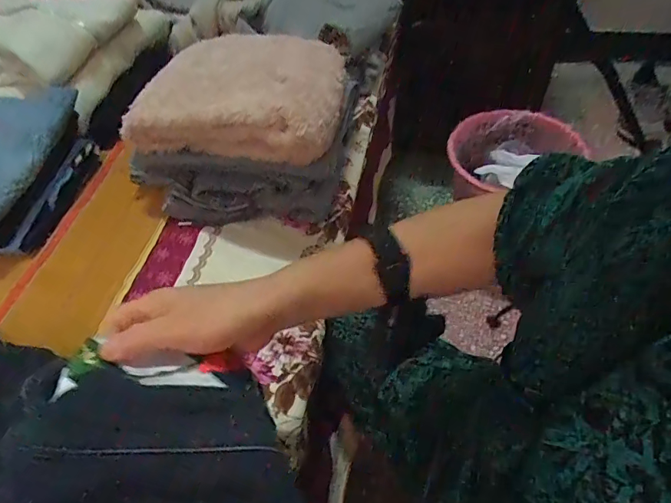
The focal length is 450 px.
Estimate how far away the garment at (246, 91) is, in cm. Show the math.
Opposite edges: (130, 104), (339, 122)
Actual size: about 27.3 cm
Apparent size = sqrt((339 - 130)^2 + (122 - 104)^2) = 210 px
Depth = focal length * actual size / apparent size = 450 * 27.3 / 210 = 58.5 cm
